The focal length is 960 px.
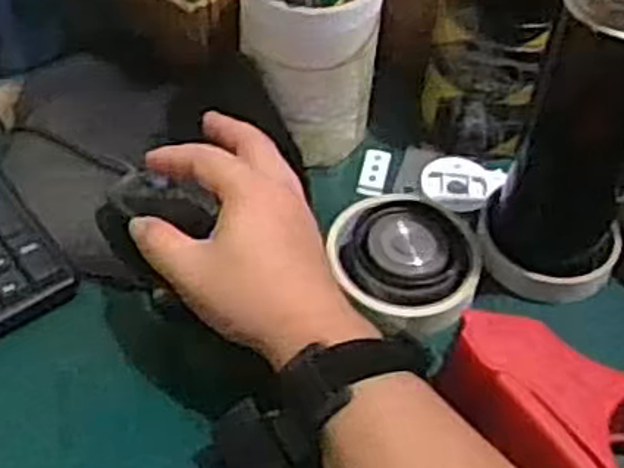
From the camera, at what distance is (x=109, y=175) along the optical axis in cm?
60.4

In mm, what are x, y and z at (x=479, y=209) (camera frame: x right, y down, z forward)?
(102, -15, 589)

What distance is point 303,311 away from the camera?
455mm

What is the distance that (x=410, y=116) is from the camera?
658 mm

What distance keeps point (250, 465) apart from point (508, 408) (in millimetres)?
125

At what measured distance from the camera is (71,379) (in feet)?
1.677

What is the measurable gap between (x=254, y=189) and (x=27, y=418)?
0.164 m

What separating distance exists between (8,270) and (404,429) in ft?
0.804

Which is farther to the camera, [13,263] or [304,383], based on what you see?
[13,263]

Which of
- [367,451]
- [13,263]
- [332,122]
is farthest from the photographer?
[332,122]

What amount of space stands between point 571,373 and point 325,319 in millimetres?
121

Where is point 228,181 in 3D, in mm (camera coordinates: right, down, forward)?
(-42, -27, 482)

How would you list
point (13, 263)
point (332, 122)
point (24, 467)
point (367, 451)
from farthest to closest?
point (332, 122) → point (13, 263) → point (24, 467) → point (367, 451)

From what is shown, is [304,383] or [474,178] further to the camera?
[474,178]

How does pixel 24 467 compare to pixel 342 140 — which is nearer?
pixel 24 467

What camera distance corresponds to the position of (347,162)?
0.622 m

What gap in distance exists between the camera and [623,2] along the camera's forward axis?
1.425 feet

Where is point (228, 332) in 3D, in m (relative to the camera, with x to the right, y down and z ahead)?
(-0.040, 0.047, 0.467)

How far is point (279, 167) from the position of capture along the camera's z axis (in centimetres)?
51.3

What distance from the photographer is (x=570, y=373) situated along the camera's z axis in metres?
0.465

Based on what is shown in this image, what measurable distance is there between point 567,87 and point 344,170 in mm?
182

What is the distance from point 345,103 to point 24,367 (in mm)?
243

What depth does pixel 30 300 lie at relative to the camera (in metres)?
0.529
